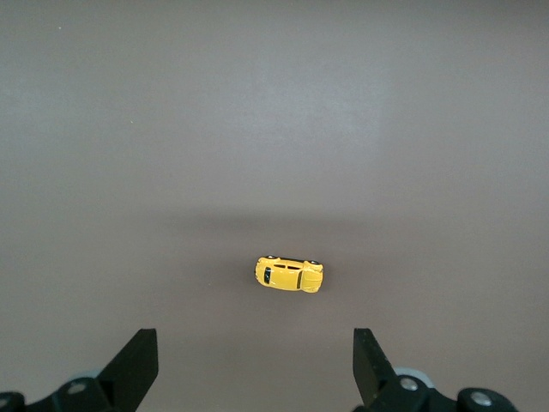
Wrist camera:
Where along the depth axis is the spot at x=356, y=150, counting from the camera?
Depth: 50.7 cm.
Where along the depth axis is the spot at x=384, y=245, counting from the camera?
Depth: 52.8 cm.
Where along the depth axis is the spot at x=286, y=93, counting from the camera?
Depth: 49.8 cm.
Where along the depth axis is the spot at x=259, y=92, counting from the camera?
Depth: 49.9 cm.
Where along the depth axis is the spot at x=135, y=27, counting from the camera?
Depth: 49.0 cm.
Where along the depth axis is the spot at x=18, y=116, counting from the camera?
Depth: 51.6 cm.
